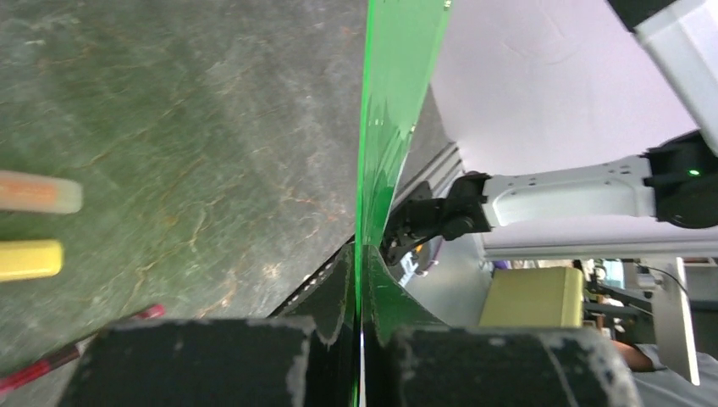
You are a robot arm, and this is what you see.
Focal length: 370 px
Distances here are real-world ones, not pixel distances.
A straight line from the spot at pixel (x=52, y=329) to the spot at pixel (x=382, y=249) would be 39.6cm long.
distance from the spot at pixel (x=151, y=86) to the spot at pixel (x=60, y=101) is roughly 6.9cm
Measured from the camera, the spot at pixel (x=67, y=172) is 25.8cm away.
